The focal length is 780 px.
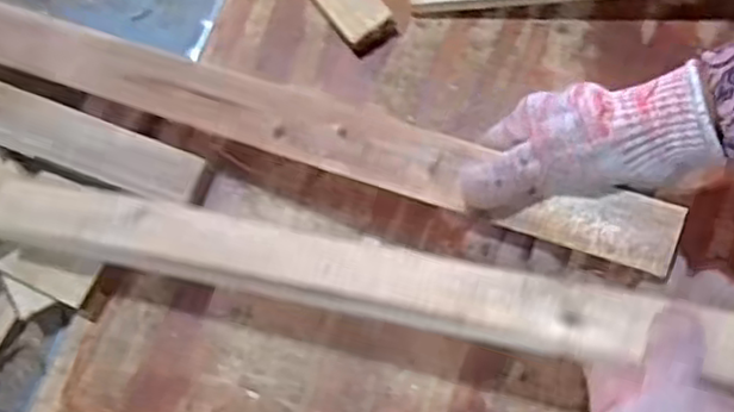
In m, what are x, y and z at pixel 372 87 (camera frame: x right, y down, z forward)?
(0.006, -0.085, 0.575)

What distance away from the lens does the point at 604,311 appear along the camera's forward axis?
406mm

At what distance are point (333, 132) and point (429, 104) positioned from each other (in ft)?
0.388

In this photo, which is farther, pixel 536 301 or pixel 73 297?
pixel 73 297

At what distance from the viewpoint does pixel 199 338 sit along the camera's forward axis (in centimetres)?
54.1

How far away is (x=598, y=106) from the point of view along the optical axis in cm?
40.1

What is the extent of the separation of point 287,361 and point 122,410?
11.2 cm

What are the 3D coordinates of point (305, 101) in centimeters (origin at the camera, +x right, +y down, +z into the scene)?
(-3.5, -6.2, 48.6)

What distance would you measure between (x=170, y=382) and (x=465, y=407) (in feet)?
0.648

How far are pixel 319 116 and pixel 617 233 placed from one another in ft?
0.625

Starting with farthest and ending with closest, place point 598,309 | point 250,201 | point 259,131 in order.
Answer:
1. point 250,201
2. point 259,131
3. point 598,309

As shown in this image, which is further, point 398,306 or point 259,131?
point 259,131

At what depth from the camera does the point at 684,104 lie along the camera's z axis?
385 mm

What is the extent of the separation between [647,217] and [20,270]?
0.399 metres

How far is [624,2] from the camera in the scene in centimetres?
55.5

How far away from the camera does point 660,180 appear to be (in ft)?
1.333

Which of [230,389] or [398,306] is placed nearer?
[398,306]

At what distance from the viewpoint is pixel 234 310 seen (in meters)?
0.540

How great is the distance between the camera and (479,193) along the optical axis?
0.428m

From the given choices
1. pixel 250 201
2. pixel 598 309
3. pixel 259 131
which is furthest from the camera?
pixel 250 201

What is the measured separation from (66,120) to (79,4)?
110 millimetres

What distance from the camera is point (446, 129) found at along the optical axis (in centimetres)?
56.3

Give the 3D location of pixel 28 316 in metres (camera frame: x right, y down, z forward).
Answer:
(-0.221, 0.075, 0.549)
